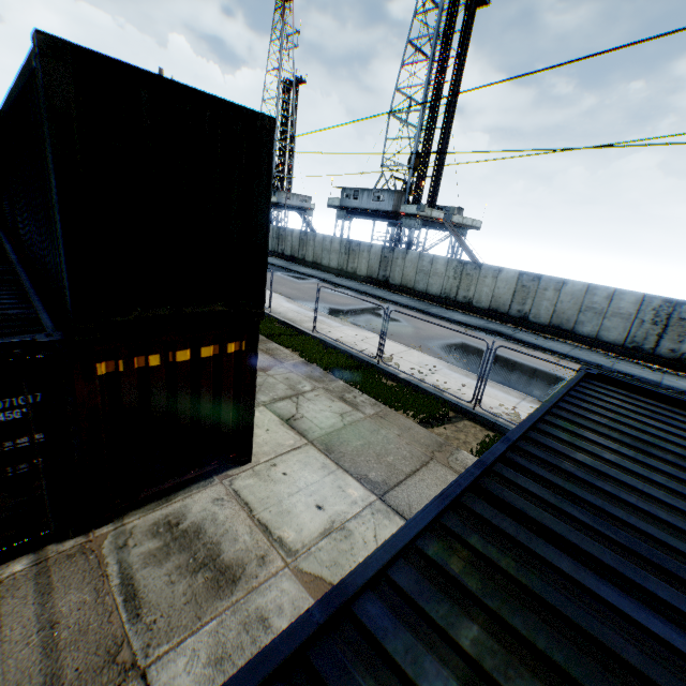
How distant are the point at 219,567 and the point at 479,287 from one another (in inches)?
881

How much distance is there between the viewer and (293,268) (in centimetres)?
3266

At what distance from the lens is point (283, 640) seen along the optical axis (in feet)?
4.88

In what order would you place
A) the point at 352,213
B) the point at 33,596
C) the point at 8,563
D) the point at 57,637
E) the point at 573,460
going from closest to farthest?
1. the point at 573,460
2. the point at 57,637
3. the point at 33,596
4. the point at 8,563
5. the point at 352,213

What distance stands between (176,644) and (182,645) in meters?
0.07

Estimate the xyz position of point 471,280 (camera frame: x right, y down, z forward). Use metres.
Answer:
(8.75, -4.28, 23.42)

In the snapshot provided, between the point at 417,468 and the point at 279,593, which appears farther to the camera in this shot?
the point at 417,468

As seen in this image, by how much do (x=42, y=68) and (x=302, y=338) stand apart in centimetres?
1151

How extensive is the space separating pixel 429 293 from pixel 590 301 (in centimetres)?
1003

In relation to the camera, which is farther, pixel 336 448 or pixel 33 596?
pixel 336 448

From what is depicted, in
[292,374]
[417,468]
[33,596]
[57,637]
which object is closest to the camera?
[57,637]

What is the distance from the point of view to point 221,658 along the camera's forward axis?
3834 millimetres

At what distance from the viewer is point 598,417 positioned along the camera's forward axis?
14.0 ft

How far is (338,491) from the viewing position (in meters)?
6.45

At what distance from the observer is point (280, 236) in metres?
37.8

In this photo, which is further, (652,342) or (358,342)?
(652,342)

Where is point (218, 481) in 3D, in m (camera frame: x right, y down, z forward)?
(-2.28, 2.54, 6.27)

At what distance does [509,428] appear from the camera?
9.55 meters

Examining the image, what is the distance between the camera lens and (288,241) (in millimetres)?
36812

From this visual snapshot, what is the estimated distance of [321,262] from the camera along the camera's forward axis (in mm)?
33719

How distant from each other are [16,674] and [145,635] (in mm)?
1139

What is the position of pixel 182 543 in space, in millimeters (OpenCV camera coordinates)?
(-2360, 2959, 5051)

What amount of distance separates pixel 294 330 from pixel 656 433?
1330 cm
